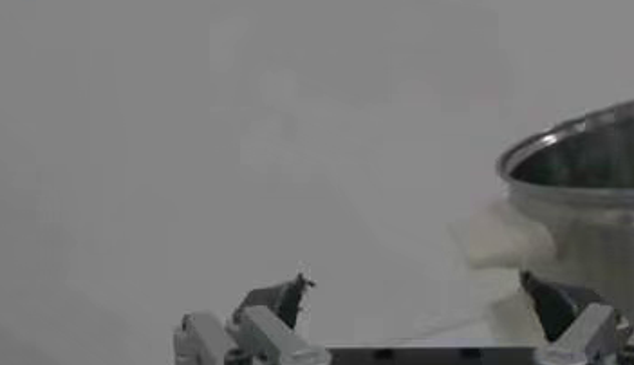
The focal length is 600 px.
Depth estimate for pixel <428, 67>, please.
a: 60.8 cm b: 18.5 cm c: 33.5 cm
a
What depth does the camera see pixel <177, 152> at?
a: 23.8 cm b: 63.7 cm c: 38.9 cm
b
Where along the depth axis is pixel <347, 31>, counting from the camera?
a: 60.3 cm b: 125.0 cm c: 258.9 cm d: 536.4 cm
a
